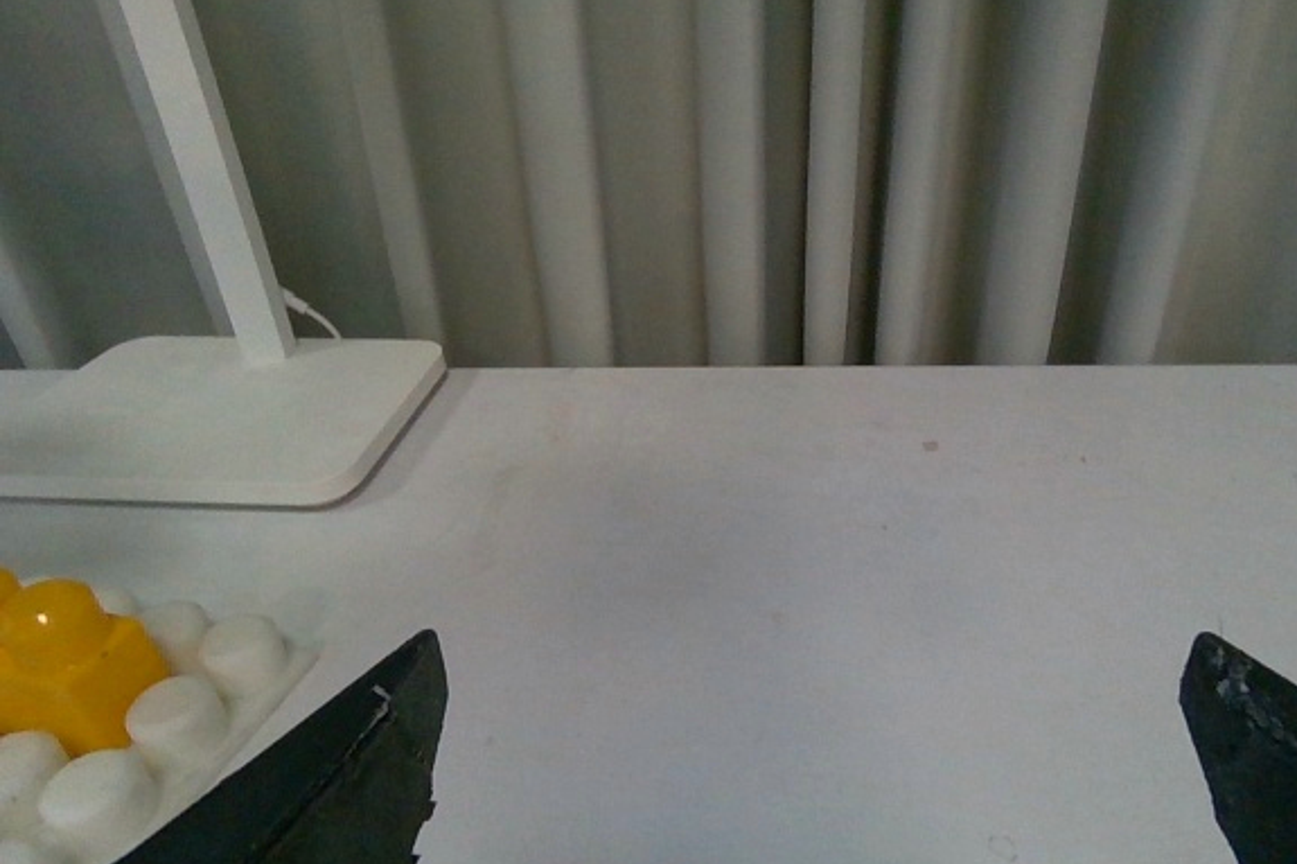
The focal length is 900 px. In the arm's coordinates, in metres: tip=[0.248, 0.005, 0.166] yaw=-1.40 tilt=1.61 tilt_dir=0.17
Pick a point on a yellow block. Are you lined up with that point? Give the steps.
Yellow block: pixel (77, 662)
Spot straight below the gripper: below the image
Error right in the image ≈ -0.214 m
Error up in the image ≈ 0.135 m
Image right, in the arm's axes = (cos(yaw), sin(yaw)) = (cos(-1.40), sin(-1.40)) = (0.170, -0.985)
Image up, in the arm's axes = (-sin(yaw), cos(yaw)) = (0.985, 0.170)
Move = error right × image right + error up × image up = -0.214 × (0.170, -0.985) + 0.135 × (0.985, 0.170) = (0.097, 0.234) m
Target = tip + move = (0.248, 0.005) + (0.097, 0.234) = (0.345, 0.239) m
Length of the move = √(0.097² + 0.234²) = 0.253 m
Lined up (within 0.02 m)? 0.253 ≥ 0.02, so no
